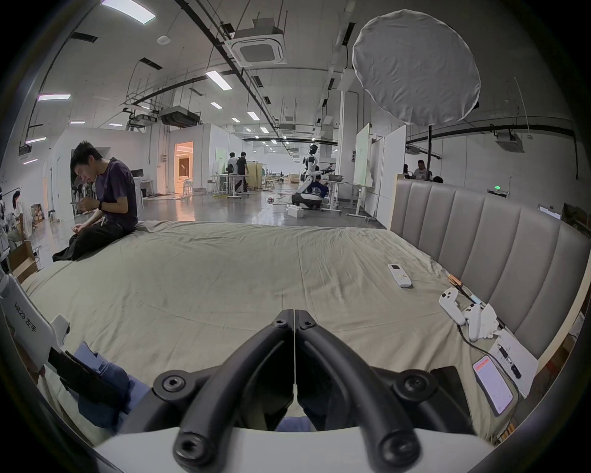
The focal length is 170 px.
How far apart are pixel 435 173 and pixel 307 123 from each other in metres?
5.810

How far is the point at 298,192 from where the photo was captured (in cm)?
412.0

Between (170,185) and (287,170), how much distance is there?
507.5 cm

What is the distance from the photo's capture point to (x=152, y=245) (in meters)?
0.638

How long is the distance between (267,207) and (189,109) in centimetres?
586.3

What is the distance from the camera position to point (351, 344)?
0.293m

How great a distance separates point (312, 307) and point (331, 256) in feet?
0.985

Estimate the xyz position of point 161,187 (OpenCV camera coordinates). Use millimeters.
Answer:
(-5660, -2076, 5738)

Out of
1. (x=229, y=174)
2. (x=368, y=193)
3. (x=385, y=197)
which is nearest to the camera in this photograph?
(x=385, y=197)

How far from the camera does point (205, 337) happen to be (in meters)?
0.277

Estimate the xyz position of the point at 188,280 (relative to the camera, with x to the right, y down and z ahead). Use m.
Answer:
(-0.319, 0.130, 0.448)

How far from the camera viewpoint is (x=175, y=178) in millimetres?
6035

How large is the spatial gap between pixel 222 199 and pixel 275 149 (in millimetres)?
3055

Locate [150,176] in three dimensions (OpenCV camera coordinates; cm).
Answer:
(-597.2, -246.8, 530.0)

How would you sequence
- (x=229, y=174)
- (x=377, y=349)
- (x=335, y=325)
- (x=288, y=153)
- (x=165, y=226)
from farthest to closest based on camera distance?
(x=288, y=153), (x=229, y=174), (x=165, y=226), (x=335, y=325), (x=377, y=349)

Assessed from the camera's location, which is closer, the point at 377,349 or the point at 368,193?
the point at 377,349

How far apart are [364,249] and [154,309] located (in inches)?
31.49

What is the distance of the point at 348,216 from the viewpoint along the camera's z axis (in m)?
3.812

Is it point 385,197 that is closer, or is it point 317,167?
point 385,197

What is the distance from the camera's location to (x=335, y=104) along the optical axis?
17.850 feet

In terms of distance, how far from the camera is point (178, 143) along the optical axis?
5626 mm

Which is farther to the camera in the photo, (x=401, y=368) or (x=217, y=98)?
(x=217, y=98)

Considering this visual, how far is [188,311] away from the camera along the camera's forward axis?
333 millimetres
